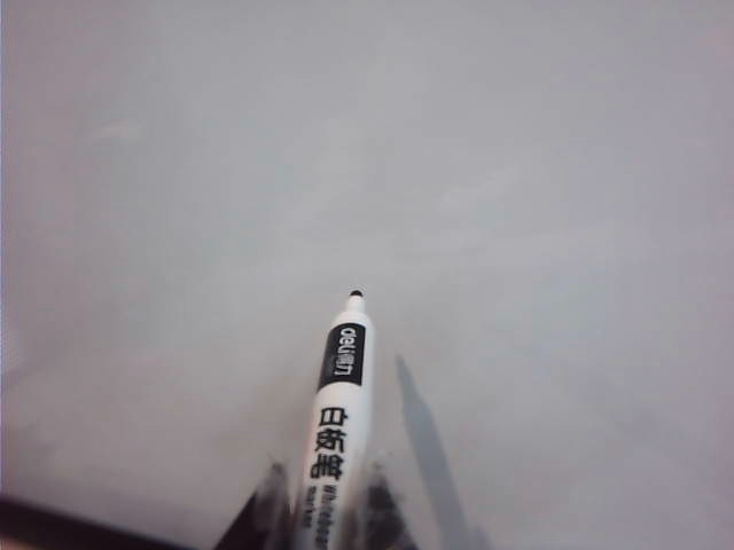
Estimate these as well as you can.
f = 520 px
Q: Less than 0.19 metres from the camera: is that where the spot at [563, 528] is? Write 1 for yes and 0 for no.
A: 0
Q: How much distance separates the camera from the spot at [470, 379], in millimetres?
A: Approximately 253 millimetres
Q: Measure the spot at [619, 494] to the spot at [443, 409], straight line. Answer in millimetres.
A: Approximately 84 millimetres
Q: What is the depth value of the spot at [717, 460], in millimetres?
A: Approximately 218 millimetres
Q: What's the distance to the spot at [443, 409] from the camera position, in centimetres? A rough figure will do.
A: Approximately 26 centimetres
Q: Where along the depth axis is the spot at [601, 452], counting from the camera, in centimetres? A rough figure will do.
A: Approximately 23 centimetres
